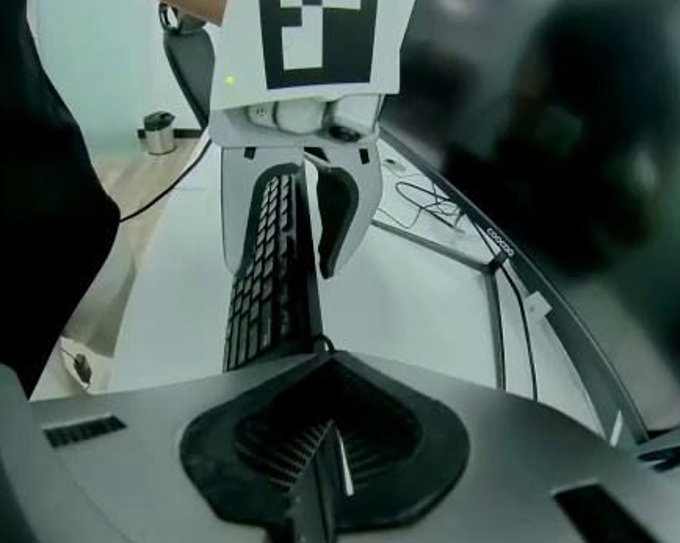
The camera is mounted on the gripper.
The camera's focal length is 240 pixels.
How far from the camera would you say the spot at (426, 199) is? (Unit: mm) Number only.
505
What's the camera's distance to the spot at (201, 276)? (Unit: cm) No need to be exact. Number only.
25
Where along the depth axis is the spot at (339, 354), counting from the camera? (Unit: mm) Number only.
111
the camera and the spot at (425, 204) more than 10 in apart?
yep
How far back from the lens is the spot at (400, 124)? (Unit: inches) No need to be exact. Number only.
14
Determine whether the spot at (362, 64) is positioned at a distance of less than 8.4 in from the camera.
yep
